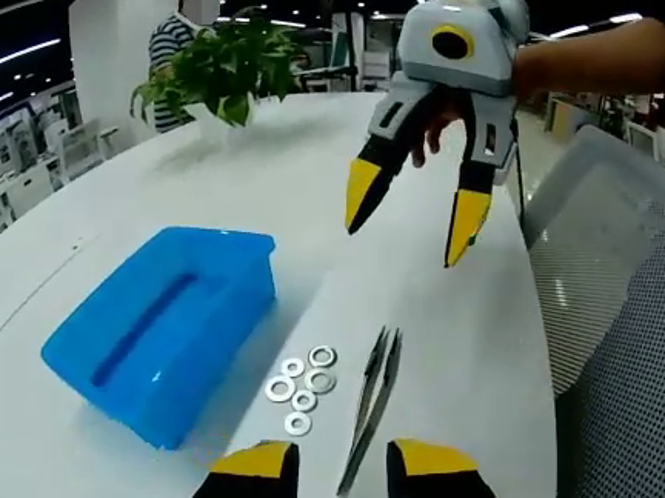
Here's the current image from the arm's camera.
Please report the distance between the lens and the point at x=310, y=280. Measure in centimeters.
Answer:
28 centimeters
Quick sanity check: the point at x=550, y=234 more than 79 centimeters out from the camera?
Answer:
Nope
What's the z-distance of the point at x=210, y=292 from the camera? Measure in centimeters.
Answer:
27 centimeters
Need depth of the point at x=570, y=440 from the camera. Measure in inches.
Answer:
6 inches
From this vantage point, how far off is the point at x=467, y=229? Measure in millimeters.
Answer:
178 millimeters
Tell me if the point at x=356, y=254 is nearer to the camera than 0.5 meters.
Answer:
Yep
